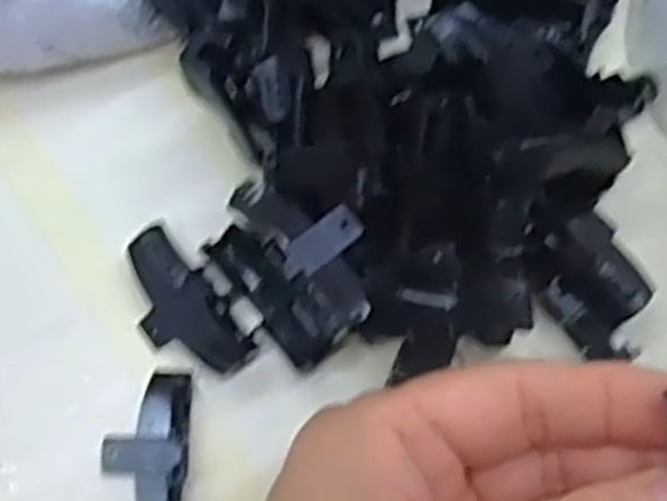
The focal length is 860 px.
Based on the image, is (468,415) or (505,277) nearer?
(468,415)

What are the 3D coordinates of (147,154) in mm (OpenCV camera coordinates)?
(-50, -26, 230)

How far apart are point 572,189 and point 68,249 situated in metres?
0.130

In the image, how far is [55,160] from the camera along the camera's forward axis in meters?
0.227

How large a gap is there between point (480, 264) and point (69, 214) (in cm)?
10.7

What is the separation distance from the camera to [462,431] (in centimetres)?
17.9

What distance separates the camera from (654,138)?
0.241 metres

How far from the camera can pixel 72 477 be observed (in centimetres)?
21.2

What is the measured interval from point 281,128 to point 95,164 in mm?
55

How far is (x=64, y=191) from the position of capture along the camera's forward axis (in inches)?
8.91

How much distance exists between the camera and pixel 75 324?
0.219m

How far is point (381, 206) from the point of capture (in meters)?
0.206

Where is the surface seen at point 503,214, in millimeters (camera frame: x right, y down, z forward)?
(40, -9, 207)

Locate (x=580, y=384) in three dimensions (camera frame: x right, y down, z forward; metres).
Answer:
(0.051, 0.028, 0.184)

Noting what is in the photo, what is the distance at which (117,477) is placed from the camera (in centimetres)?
21.2

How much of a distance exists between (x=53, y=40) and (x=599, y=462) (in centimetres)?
16.5

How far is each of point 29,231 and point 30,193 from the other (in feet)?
0.033

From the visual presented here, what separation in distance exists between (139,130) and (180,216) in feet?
0.088

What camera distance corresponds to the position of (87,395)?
215 millimetres

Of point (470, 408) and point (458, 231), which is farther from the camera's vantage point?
point (458, 231)
